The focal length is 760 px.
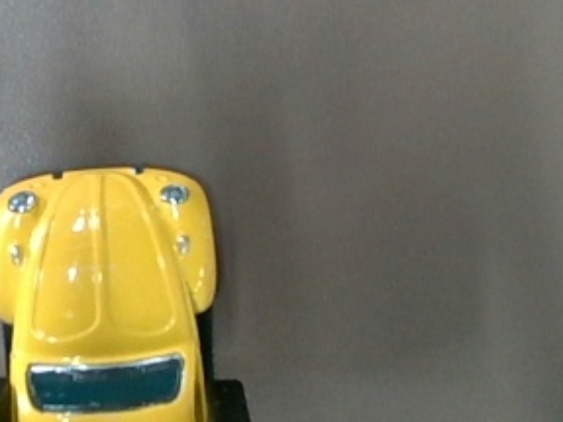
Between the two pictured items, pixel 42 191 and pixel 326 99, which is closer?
pixel 42 191

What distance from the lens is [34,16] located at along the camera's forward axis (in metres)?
0.159

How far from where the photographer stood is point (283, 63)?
0.172m

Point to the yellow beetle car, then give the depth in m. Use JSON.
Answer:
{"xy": [104, 399], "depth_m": 0.140}

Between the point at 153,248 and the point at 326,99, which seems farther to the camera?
the point at 326,99

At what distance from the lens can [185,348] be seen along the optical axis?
5.74 inches

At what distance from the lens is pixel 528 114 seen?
18.5cm

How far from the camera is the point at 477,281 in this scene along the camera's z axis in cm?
18.9

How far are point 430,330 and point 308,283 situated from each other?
0.031m

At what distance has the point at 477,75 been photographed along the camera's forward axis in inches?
7.12

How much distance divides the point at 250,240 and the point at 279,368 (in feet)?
0.101

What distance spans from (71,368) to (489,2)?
0.398 feet

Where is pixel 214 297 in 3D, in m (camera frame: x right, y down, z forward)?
(-0.016, 0.020, 0.178)

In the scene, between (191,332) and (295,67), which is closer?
(191,332)

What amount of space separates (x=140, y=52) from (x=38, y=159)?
3.3cm

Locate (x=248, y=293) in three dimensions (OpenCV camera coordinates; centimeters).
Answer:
(-0.8, 1.9, 17.9)

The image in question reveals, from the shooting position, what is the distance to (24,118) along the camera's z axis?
162mm

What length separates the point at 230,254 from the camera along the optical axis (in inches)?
6.96
